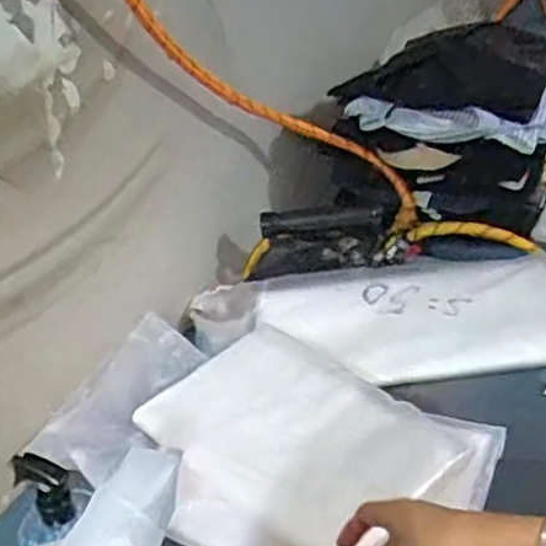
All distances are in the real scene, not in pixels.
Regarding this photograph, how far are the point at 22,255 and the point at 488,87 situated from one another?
73.2 cm

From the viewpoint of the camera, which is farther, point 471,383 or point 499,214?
point 499,214

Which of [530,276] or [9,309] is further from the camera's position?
[530,276]

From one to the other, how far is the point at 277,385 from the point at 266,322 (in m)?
0.119

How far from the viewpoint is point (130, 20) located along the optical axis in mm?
803

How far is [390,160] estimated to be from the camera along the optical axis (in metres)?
1.074

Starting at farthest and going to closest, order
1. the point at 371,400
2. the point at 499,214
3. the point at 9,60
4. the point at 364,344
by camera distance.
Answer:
the point at 499,214 → the point at 364,344 → the point at 371,400 → the point at 9,60

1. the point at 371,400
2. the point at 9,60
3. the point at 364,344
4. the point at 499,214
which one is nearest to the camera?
the point at 9,60

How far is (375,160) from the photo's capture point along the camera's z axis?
107.7 centimetres

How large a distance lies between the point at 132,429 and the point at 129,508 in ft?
1.907

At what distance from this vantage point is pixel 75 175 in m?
0.798

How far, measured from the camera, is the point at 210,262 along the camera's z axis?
104.0 cm

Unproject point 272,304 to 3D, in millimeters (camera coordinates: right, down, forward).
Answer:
(0, 40, 970)

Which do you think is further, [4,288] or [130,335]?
[130,335]

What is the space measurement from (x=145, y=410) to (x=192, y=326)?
6.20 inches

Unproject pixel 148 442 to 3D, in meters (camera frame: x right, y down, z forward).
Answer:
(-0.134, 0.182, 0.826)

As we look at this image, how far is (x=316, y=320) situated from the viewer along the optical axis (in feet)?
3.054

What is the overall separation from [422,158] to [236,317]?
33.9 centimetres

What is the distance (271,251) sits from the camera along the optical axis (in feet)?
3.348

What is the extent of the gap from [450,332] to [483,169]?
27.5cm

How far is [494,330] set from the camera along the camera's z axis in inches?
33.97

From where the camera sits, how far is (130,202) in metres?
0.890

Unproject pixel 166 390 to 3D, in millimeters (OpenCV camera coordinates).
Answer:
(-120, 134, 876)
